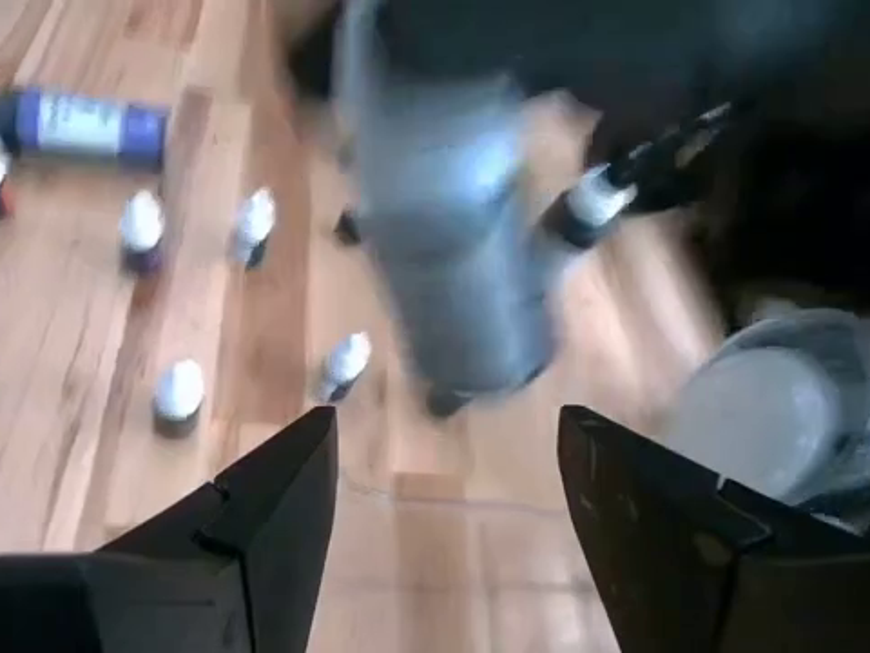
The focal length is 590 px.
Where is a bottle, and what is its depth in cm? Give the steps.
Location: (46, 120)
Edge pixels: (28, 151), (35, 88)
Size in the image = √((35 - 28)² + (151 - 88)²) = 63 px
Physical size ≈ 3.2 cm
Depth = focal length · physical size / size in the image = 590 · 3.2 / 63 = 30.0 cm
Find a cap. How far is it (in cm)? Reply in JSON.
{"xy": [754, 418], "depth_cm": 30.1}
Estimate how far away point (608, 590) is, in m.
0.087
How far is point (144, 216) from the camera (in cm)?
27.1
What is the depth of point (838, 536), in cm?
6.1
